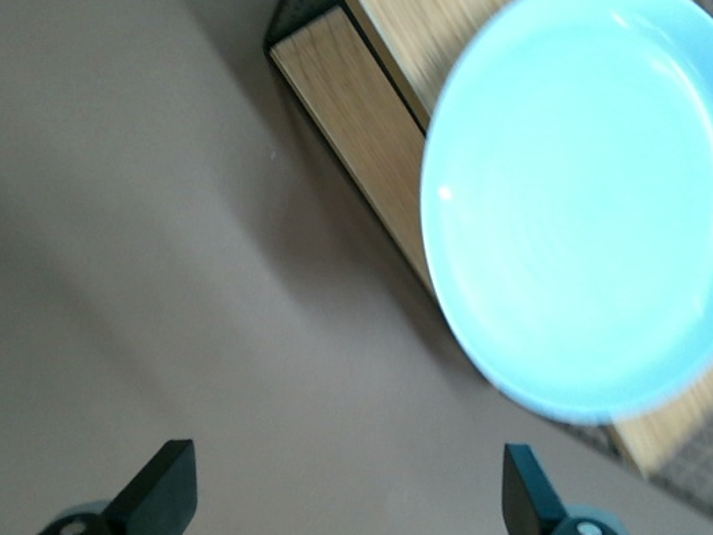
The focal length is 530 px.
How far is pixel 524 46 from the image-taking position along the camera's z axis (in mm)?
210

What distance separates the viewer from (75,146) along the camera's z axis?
31.7 cm

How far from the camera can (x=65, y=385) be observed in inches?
12.95

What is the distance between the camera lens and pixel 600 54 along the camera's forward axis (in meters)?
0.223

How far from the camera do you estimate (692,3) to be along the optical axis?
0.215m

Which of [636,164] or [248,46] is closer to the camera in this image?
[636,164]

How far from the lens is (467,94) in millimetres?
200

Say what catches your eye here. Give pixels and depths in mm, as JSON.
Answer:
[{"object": "plate", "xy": [600, 198], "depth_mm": 231}]

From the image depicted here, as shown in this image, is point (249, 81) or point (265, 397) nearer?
point (249, 81)

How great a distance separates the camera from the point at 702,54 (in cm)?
22.7

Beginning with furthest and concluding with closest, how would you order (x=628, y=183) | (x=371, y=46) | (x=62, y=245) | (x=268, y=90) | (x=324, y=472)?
(x=324, y=472) > (x=268, y=90) > (x=62, y=245) > (x=628, y=183) > (x=371, y=46)

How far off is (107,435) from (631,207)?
0.331 meters

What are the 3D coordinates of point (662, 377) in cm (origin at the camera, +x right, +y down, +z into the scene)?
(14.5, 5.2, 23.8)

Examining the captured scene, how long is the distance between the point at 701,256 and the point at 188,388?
31.1 cm

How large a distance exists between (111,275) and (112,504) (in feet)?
0.778

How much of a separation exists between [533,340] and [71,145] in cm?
28.2

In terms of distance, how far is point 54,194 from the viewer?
1.040 ft

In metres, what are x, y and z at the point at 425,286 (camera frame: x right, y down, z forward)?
(0.051, 0.014, 0.386)
